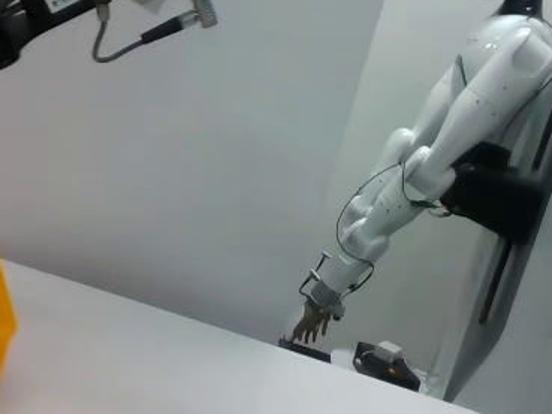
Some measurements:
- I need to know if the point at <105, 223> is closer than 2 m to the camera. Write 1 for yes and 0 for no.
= 1
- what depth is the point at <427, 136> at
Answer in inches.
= 86.9
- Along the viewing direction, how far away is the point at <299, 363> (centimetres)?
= 77.4
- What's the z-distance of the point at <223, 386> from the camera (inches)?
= 26.8
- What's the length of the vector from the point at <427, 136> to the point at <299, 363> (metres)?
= 1.503
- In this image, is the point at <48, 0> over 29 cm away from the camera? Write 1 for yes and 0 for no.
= 1
